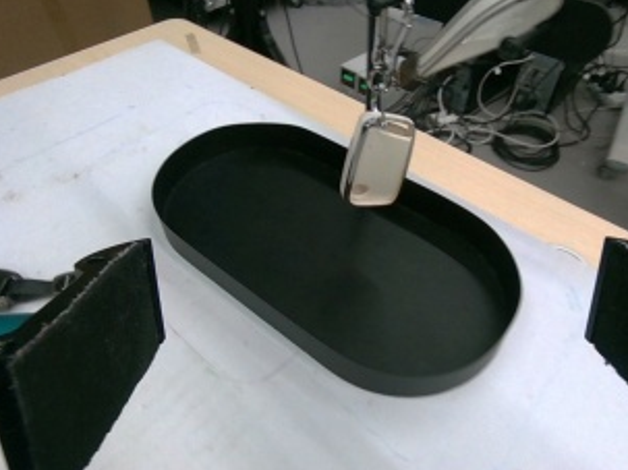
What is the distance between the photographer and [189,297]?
0.320 m

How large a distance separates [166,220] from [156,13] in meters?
2.143

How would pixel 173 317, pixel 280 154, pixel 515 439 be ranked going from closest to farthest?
pixel 515 439
pixel 173 317
pixel 280 154

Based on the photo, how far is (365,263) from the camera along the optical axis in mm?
335

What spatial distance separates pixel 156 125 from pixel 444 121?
4.082ft

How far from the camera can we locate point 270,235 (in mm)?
357

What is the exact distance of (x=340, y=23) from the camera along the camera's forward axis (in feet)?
6.984

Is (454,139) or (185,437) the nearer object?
(185,437)

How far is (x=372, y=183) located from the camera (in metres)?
0.291

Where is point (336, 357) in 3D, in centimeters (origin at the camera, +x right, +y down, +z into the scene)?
(1.3, 7.1, 26.0)

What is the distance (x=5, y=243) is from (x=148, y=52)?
12.78 inches

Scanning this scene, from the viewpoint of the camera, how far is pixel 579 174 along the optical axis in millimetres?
1346

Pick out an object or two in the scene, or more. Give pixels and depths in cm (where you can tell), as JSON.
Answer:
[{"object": "black oval tray", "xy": [465, 363]}, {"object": "silver key fob", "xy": [378, 162], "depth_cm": 27.9}]

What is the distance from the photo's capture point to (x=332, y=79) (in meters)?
1.774

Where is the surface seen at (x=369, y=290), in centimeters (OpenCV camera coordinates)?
(4.0, 4.0, 31.9)

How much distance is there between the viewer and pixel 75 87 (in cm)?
52.2

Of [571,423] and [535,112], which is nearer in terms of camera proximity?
[571,423]
